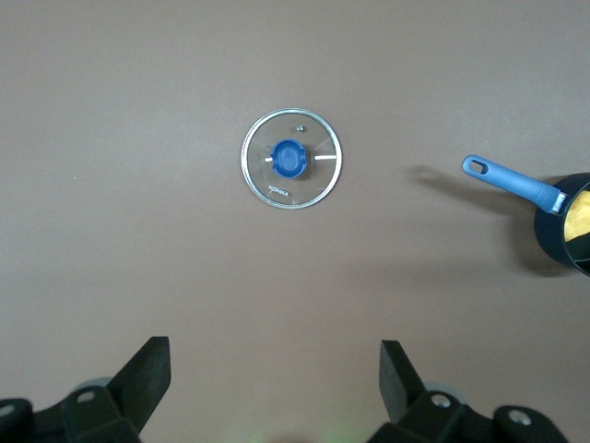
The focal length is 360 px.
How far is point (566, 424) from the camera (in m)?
0.658
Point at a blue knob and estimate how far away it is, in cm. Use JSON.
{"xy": [288, 154], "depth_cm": 56.3}
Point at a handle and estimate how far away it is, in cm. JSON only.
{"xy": [546, 196], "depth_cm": 52.1}
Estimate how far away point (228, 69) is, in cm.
60.8
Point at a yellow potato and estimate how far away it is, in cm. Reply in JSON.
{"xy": [576, 226], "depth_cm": 56.5}
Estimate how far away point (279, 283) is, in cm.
65.4
